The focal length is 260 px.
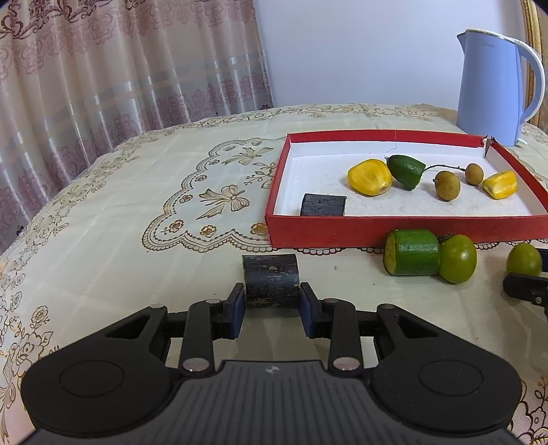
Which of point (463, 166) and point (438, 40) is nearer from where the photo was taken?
point (463, 166)

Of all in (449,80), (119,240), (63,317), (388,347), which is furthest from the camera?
(449,80)

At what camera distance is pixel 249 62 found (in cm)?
113.3

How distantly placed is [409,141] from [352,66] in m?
0.96

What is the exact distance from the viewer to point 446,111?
50.1 centimetres

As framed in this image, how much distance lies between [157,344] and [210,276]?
0.13m

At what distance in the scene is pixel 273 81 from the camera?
1.22 meters

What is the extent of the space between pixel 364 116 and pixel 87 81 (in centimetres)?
87.8

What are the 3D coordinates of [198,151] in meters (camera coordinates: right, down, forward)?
(-0.132, -0.136, 0.436)

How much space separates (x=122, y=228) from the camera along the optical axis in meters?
0.28

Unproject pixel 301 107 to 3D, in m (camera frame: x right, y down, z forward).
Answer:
(0.072, -0.290, 0.571)

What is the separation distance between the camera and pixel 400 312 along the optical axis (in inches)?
3.21

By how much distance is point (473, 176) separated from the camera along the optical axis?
23.1cm

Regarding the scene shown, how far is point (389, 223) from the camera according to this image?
0.17m

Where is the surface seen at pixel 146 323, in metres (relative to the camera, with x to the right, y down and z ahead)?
(-0.046, 0.035, 0.081)

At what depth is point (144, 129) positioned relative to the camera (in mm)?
817

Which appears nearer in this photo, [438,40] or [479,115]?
[479,115]

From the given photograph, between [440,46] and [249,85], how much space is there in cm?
98.8

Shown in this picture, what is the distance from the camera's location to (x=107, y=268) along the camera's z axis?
0.735 feet

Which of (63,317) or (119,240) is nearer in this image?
(63,317)

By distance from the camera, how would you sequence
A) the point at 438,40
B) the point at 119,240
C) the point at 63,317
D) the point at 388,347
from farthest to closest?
the point at 438,40 > the point at 119,240 > the point at 63,317 > the point at 388,347

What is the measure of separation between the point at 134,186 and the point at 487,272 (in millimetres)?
467

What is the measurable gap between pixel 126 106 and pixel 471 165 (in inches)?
38.37
